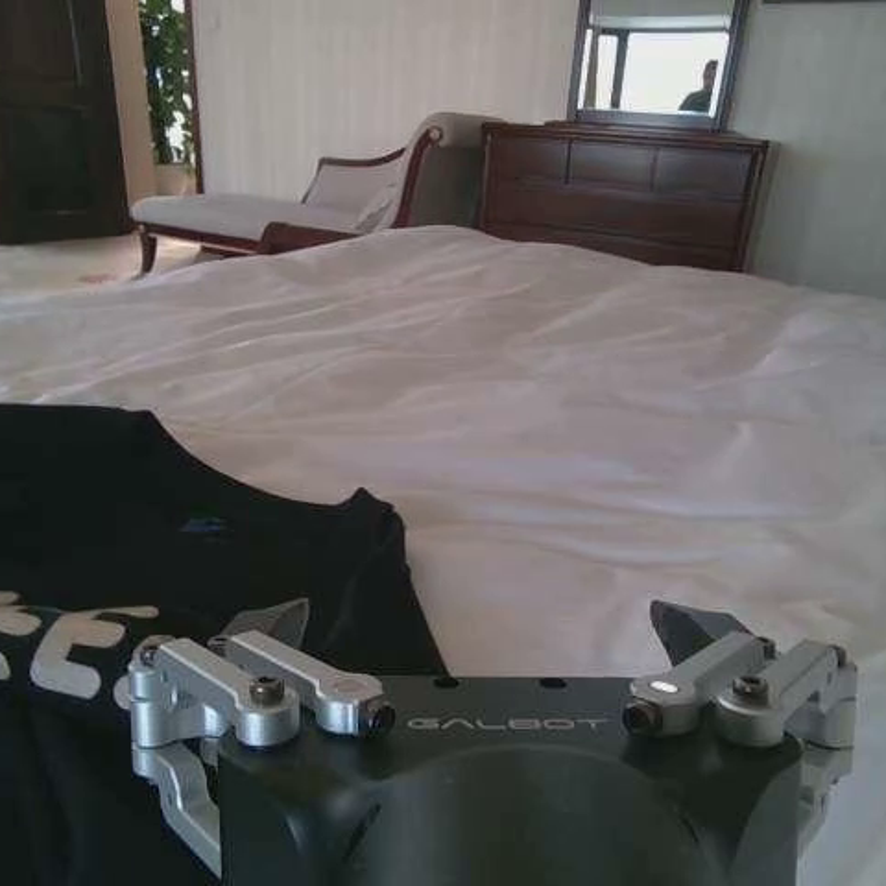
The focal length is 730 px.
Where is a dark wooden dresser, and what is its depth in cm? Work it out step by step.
Pixel: (646, 194)
Opposite edges: (485, 179), (755, 204)
Size in pixels = sqrt((755 - 485)^2 + (204 - 179)^2) = 271 px
True size ≈ 110.5 cm
Depth = focal length * true size / size in pixels = 730 * 110.5 / 271 = 297.7 cm
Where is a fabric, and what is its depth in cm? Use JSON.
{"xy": [597, 434], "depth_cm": 62.3}
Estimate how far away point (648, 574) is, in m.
0.454
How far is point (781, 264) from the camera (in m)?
3.110
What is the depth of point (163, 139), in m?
5.425
